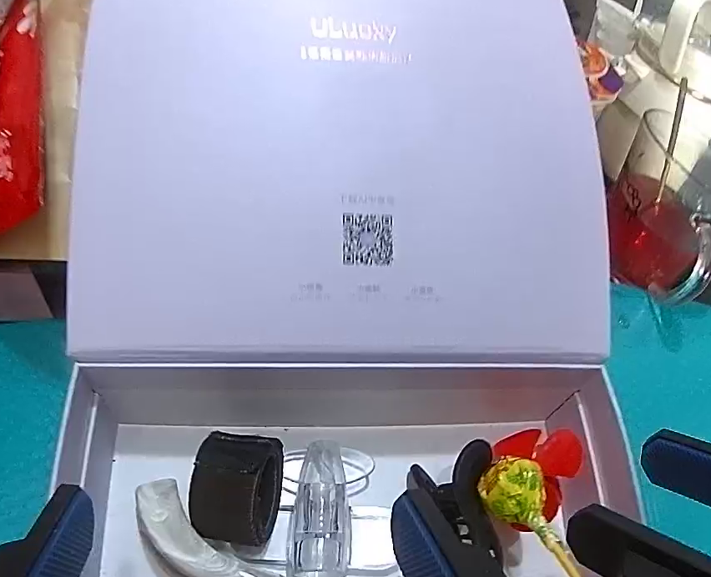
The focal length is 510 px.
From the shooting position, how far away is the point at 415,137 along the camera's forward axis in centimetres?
19.6

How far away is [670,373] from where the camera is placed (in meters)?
0.28

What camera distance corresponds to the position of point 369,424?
0.748 ft

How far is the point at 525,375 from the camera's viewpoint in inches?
8.11

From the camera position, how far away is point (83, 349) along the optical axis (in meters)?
0.17

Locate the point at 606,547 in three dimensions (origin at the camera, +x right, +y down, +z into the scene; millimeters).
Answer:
(70, 63, 111)

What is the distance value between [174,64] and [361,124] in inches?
3.03

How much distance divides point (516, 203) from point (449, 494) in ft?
0.38

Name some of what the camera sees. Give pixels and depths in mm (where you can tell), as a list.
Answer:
- black ring (234,499)
- clear clip (320,516)
- white gift box (83,459): 165 mm

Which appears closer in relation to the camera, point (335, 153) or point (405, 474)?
point (335, 153)

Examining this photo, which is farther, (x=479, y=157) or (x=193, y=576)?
(x=479, y=157)

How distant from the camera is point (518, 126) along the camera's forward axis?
205mm

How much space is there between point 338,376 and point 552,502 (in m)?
0.11

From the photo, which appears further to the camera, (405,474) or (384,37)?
(405,474)

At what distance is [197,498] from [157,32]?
18.5cm

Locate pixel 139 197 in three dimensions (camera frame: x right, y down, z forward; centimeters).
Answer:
(-7.8, -3.5, 17.5)

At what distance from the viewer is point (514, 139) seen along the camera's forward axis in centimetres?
20.4

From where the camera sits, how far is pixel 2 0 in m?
0.18
